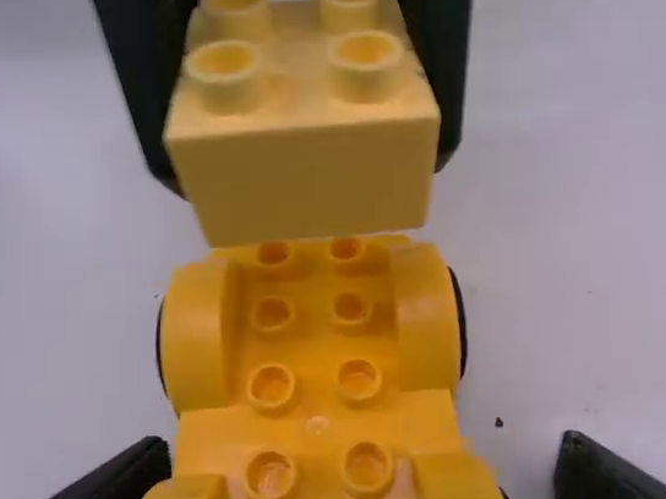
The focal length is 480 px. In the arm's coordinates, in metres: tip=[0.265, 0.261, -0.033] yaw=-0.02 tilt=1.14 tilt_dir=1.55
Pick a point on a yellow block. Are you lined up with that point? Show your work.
Yellow block: pixel (301, 133)
Spot straight below the gripper: (362, 461)
Error right in the picture ≈ -0.006 m
Error up in the picture ≈ 0.019 m
Picture right, in the arm's axes = (cos(yaw), sin(yaw)) = (cos(-0.02), sin(-0.02)) = (1.000, -0.020)
Picture up, in the arm's axes = (-sin(yaw), cos(yaw)) = (0.020, 1.000)
Move = error right * picture right + error up * picture up = -0.006 * (1.000, -0.020) + 0.019 * (0.020, 1.000) = (-0.006, 0.019) m
Target = tip + move = (0.265, 0.261) + (-0.006, 0.019) = (0.259, 0.280) m
Length of the move = sqrt((-0.006)^2 + 0.019^2) = 0.01992 m
Lined up (within 0.02 m)? 0.01992 < 0.02, so yes
